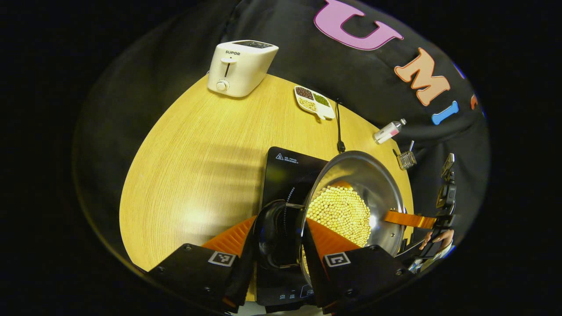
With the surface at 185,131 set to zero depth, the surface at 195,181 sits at -1.2 inches.
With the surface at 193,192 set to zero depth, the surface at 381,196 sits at 1.8 inches.
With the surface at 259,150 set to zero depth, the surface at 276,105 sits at 3.9 inches.
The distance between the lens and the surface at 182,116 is 9.5 inches.
